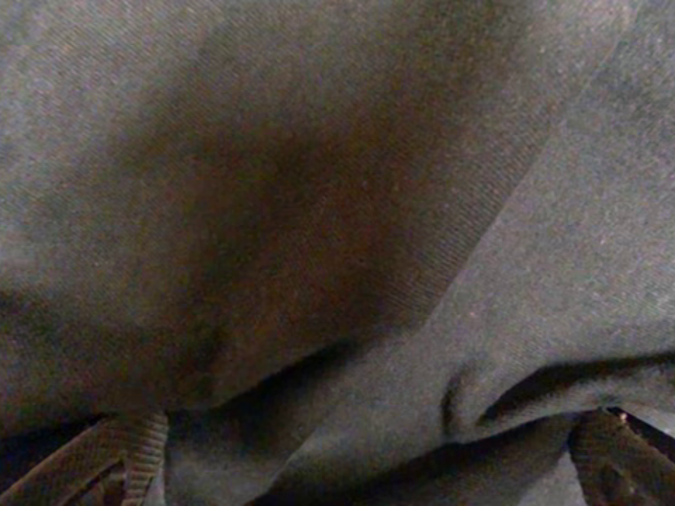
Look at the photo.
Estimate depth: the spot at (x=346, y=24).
It's about 7 centimeters away.
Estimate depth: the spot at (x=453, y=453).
It's about 10 centimeters away.
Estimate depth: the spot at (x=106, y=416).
It's about 8 centimeters away.
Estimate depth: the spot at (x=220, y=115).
It's about 8 centimeters away.
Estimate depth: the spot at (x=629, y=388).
It's about 9 centimeters away.
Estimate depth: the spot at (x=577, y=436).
It's about 9 centimeters away.
